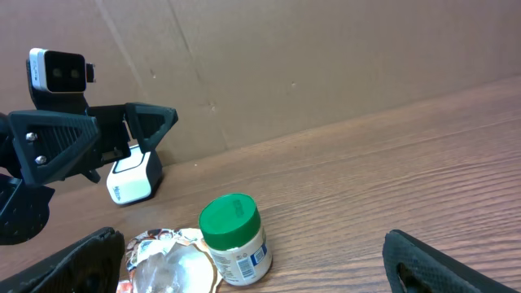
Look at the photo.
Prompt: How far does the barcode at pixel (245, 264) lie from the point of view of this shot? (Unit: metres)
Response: I'd say 0.281 metres.

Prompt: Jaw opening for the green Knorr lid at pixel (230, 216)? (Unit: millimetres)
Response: Best guess: 61 millimetres.

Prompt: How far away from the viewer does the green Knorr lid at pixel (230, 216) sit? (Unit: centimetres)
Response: I'd estimate 28.4 centimetres.

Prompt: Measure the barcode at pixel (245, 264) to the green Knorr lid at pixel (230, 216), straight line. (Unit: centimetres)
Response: Around 5.3 centimetres.

